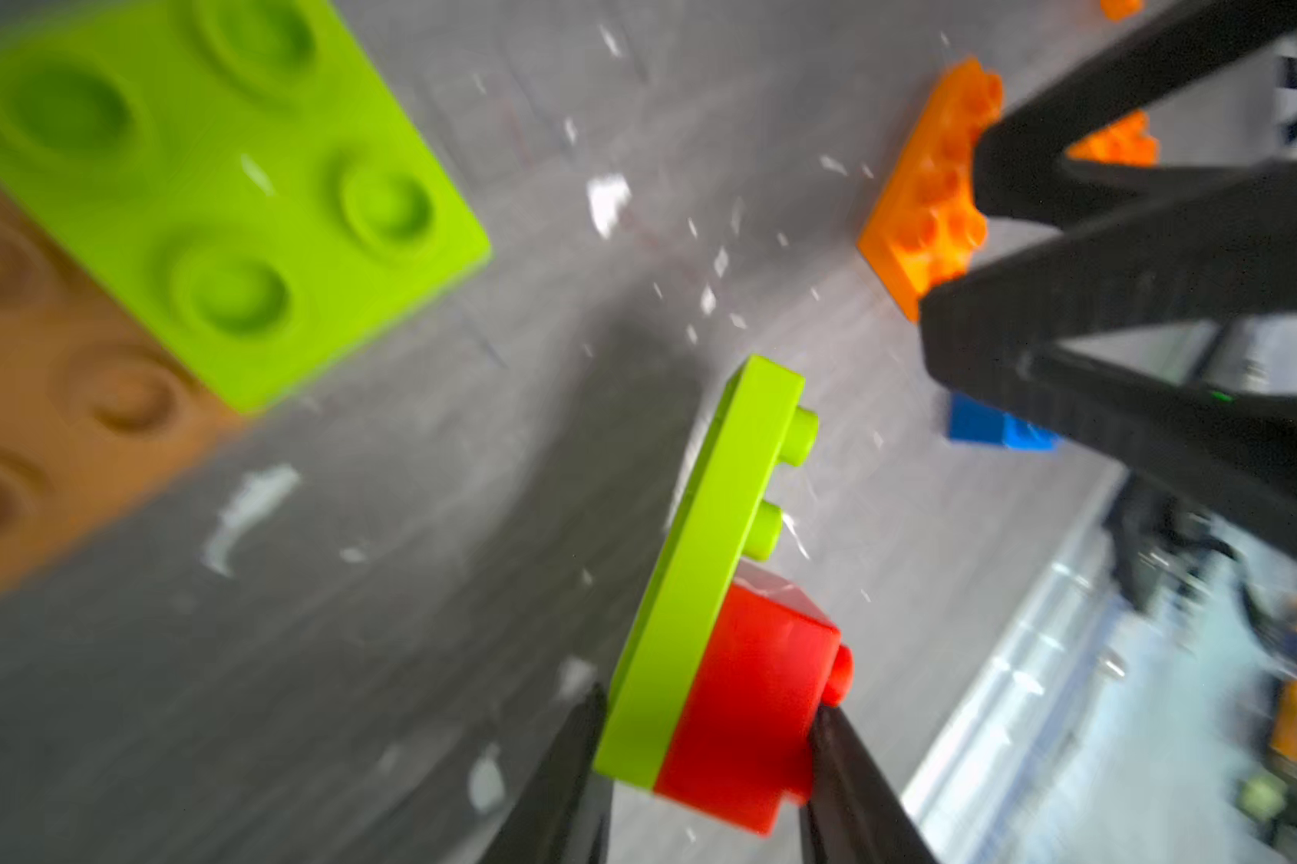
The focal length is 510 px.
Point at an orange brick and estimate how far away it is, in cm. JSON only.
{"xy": [921, 238], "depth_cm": 12.9}
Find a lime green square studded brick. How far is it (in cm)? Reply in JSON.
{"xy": [726, 522], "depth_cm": 7.4}
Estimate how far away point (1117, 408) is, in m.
0.071
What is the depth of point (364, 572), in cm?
8.2
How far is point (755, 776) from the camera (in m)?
0.072
